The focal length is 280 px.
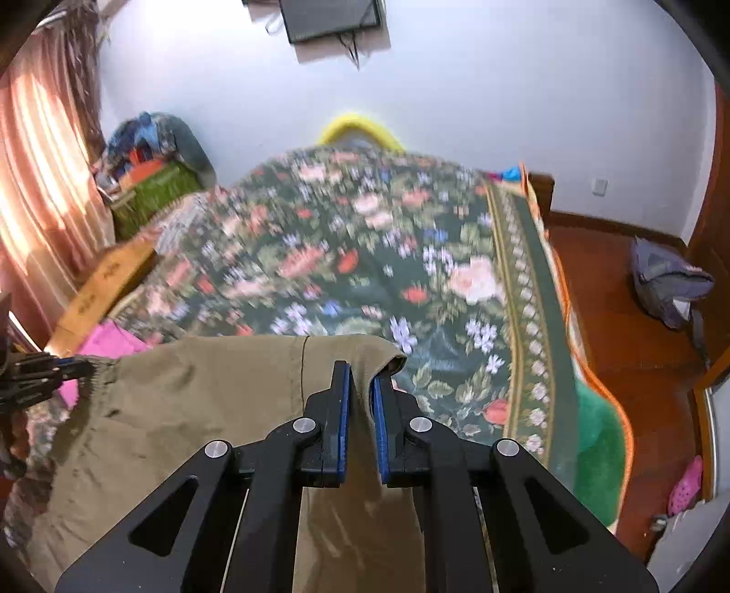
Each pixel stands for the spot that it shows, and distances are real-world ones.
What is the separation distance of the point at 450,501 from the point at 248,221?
51.4 centimetres

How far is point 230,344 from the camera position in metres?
0.179

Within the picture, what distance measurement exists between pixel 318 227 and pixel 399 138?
1014 mm

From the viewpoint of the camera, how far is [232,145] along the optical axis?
128.7 cm

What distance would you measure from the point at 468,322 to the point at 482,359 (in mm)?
36

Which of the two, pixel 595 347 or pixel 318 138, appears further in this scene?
pixel 318 138

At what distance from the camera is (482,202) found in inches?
13.28

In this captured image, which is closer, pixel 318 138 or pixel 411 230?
pixel 411 230

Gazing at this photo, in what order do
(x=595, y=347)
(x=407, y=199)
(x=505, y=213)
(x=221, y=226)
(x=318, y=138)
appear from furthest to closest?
(x=318, y=138) → (x=595, y=347) → (x=221, y=226) → (x=407, y=199) → (x=505, y=213)

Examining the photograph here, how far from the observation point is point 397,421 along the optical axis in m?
0.083

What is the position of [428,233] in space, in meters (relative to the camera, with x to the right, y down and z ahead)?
(0.082, -0.080, 0.312)

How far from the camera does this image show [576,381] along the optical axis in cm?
18.7

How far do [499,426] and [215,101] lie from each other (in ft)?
5.621

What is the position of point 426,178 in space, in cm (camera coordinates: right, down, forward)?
(10.9, -19.6, 40.6)

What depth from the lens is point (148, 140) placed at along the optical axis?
102.8 cm

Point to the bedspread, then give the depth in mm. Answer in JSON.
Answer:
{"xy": [365, 256], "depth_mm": 308}

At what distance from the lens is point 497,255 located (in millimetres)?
274

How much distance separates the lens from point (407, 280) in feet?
0.888

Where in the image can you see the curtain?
[41,183]
